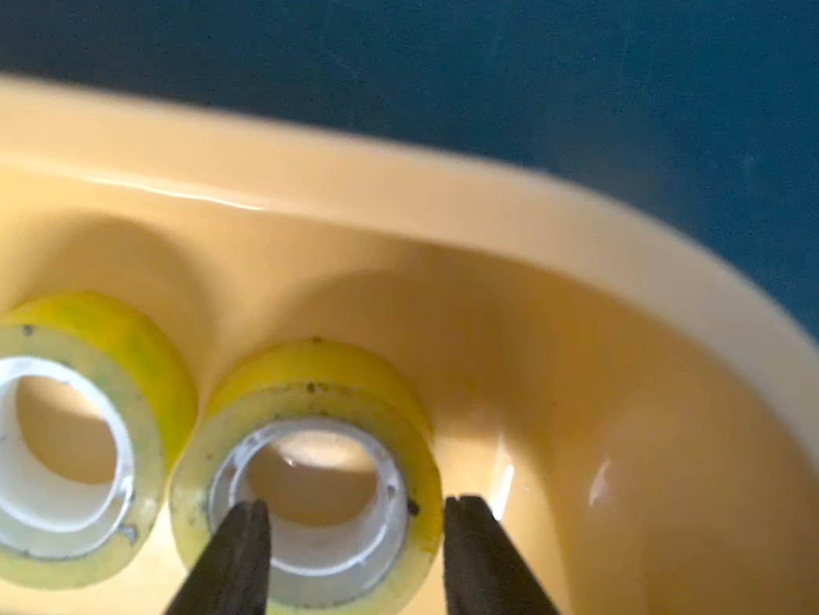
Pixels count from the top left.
(1) how much do we translate the arm in the plane normal to the approach direction to target the end tape roll located at column 309, row 485
Answer in a sentence.
Solution: Move 0.3 in to the left and 0.0 in up to align with the end tape roll located at column 309, row 485.
(2) Say the depth of the end tape roll located at column 309, row 485. Answer in a sentence.
Solution: The end tape roll located at column 309, row 485 sits about 4.2 in away.
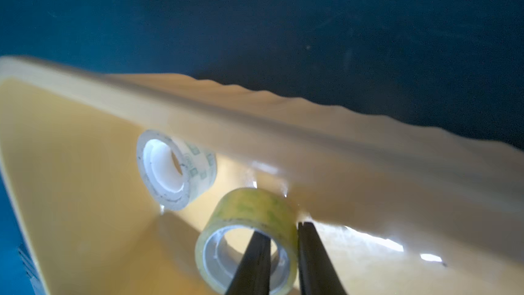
(3) how much do we translate the arm in the plane normal to the approach direction to target the box located at column 63, row 201
Answer in a sentence.
Solution: Move 4.1 in to the left and 0.4 in up to align with the box located at column 63, row 201.
(4) Say the depth of the box located at column 63, row 201. Answer in a sentence.
Solution: The box located at column 63, row 201 sits about 4.0 in away.
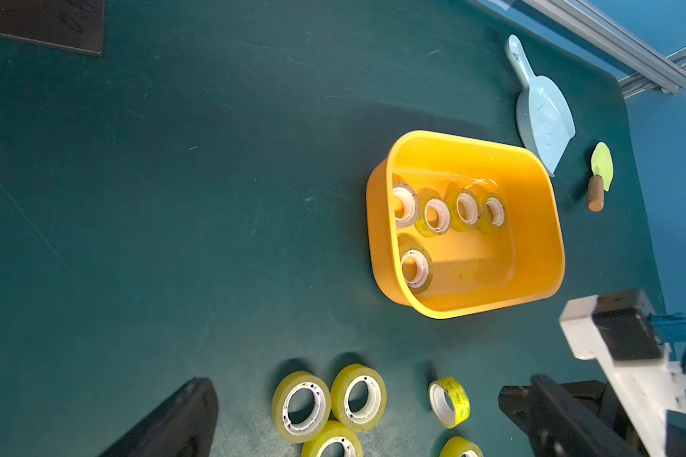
(5) Say the depth of the orange-yellow storage box located at column 532, row 197. Answer in a sentence.
Solution: The orange-yellow storage box located at column 532, row 197 sits about 15.8 in away.
